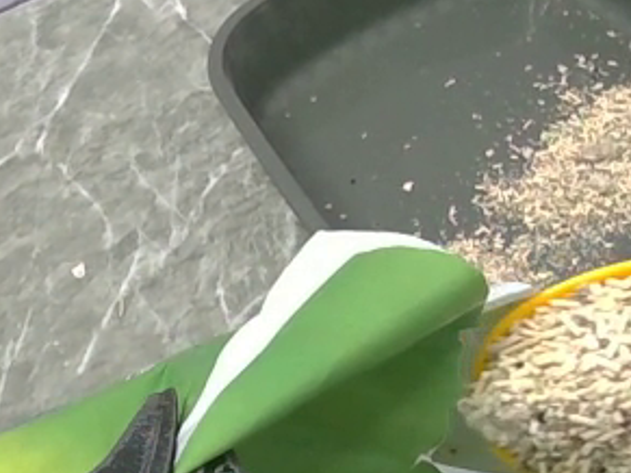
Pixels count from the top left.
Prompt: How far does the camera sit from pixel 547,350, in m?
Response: Estimated at 0.20 metres.

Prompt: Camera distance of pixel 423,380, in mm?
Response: Its depth is about 155 millimetres.

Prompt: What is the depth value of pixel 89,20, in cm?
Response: Maybe 62 centimetres.

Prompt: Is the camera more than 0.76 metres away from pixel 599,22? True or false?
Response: false

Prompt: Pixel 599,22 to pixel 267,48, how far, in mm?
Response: Estimated: 196 millimetres.

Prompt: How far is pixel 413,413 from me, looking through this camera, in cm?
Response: Pixel 413,413 sits about 16 centimetres away.

